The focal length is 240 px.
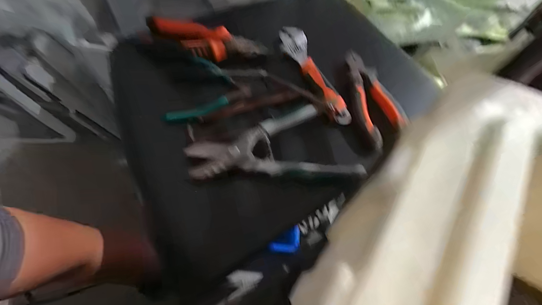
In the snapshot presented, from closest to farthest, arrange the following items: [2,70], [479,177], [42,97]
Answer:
[479,177]
[2,70]
[42,97]

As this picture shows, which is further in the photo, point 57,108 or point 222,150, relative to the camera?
point 57,108

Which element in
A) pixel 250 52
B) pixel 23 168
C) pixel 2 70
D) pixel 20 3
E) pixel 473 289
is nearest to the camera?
pixel 473 289

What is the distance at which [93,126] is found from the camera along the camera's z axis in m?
0.716

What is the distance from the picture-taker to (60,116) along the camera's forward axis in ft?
2.282

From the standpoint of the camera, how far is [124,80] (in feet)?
1.682

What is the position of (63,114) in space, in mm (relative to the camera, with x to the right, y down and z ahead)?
(-602, -109, 688)

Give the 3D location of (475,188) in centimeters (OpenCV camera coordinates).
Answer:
(8.9, 1.5, 10.3)

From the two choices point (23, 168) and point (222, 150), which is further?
point (23, 168)

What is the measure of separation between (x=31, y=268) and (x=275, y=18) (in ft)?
1.748

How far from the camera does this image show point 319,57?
0.711 meters

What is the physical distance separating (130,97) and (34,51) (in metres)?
0.226

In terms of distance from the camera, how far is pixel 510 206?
0.310ft

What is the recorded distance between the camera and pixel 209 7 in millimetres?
495

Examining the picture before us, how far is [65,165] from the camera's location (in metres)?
0.845

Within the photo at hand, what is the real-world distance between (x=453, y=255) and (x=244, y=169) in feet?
0.658

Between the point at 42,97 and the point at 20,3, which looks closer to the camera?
the point at 20,3

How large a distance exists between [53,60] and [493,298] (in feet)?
2.672

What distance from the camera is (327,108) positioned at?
11.33 inches

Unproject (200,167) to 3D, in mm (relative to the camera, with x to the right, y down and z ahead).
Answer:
(-78, 17, 261)

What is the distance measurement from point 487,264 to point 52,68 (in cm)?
82.7

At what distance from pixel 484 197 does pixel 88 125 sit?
90.3cm

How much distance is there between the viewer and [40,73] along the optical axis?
1.913ft
